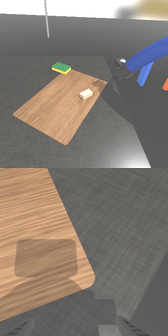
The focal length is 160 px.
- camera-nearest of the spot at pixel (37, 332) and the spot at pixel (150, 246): spot at pixel (37, 332)
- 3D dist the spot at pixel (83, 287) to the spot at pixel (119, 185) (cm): 17.0
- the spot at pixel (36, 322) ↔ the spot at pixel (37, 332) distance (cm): 0.9
